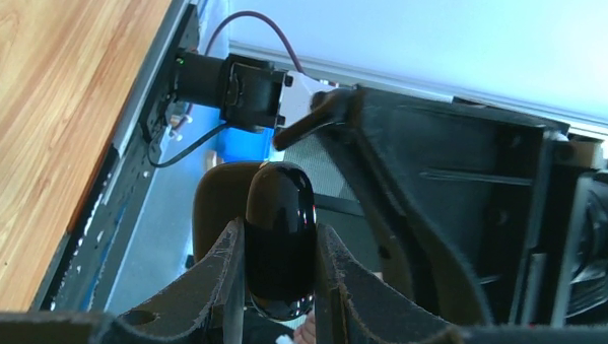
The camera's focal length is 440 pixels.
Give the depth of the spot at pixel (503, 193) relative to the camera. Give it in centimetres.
16.9

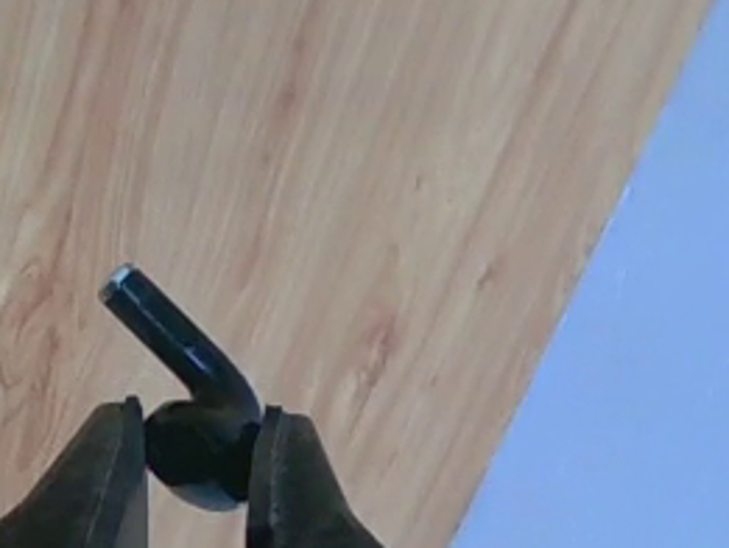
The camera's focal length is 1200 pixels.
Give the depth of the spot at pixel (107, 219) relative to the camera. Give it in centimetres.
35.9

